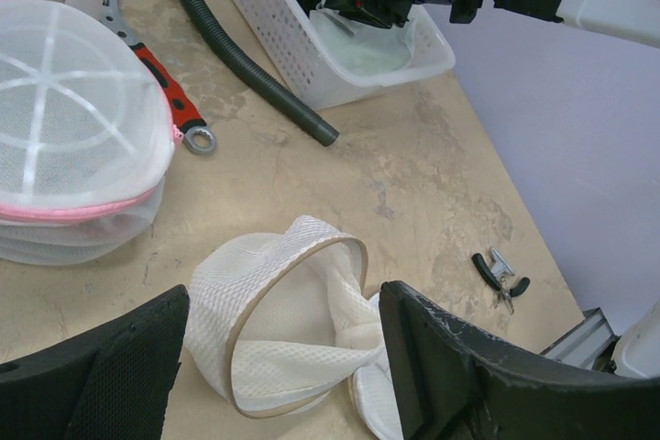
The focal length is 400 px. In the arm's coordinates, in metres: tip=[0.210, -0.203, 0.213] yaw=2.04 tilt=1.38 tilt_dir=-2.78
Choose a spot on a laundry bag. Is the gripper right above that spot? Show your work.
Laundry bag: pixel (284, 312)
Going straight down, the gripper lands at: (208, 344)
Offset right in the image ~ 0.098 m
Offset up in the image ~ 0.063 m
Image right, in the arm's axes = (cos(yaw), sin(yaw)) = (cos(2.04), sin(2.04)) = (-0.452, 0.892)
Image up, in the arm's axes = (-sin(yaw), cos(yaw)) = (-0.892, -0.452)
Move = offset right * image right + offset up * image up = 0.098 * (-0.452, 0.892) + 0.063 * (-0.892, -0.452) = (-0.100, 0.059) m
Goal = tip + move = (0.210, -0.203) + (-0.100, 0.059) = (0.110, -0.144) m
Distance to move = sqrt((-0.100)**2 + 0.059**2) = 0.116 m
Lined up (within 0.02 m)? 0.116 >= 0.02, so no
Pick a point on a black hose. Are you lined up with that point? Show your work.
Black hose: pixel (244, 68)
Going straight down, the gripper lands at: (208, 344)
Offset right in the image ~ 0.021 m
Offset up in the image ~ 0.331 m
Image right, in the arm's axes = (cos(yaw), sin(yaw)) = (cos(2.04), sin(2.04)) = (-0.452, 0.892)
Image up, in the arm's axes = (-sin(yaw), cos(yaw)) = (-0.892, -0.452)
Move = offset right * image right + offset up * image up = 0.021 * (-0.452, 0.892) + 0.331 * (-0.892, -0.452) = (-0.305, -0.131) m
Goal = tip + move = (0.210, -0.203) + (-0.305, -0.131) = (-0.095, -0.334) m
Distance to move = sqrt((-0.305)**2 + (-0.131)**2) = 0.332 m
Lined up (within 0.02 m)? 0.332 >= 0.02, so no
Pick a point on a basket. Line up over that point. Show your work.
Basket: pixel (323, 82)
Going straight down, the gripper lands at: (208, 344)
Offset right in the image ~ 0.097 m
Offset up in the image ~ 0.300 m
Image right, in the arm's axes = (cos(yaw), sin(yaw)) = (cos(2.04), sin(2.04)) = (-0.452, 0.892)
Image up, in the arm's axes = (-sin(yaw), cos(yaw)) = (-0.892, -0.452)
Move = offset right * image right + offset up * image up = 0.097 * (-0.452, 0.892) + 0.300 * (-0.892, -0.452) = (-0.311, -0.049) m
Goal = tip + move = (0.210, -0.203) + (-0.311, -0.049) = (-0.101, -0.252) m
Distance to move = sqrt((-0.311)**2 + (-0.049)**2) = 0.315 m
Already lined up (within 0.02 m)? 0.315 >= 0.02, so no
